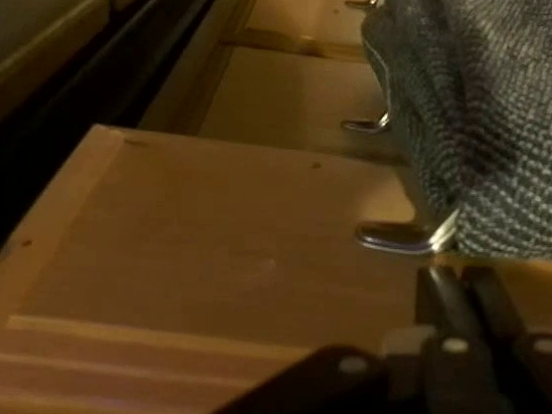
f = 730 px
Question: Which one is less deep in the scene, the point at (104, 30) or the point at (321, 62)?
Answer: The point at (104, 30)

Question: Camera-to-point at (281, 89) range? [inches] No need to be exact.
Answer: Approx. 19 inches

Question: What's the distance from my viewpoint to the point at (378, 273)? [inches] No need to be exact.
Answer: Approx. 8 inches

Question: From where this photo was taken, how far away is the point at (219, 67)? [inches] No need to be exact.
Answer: Approx. 20 inches

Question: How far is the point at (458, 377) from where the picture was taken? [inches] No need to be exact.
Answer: Approx. 4 inches

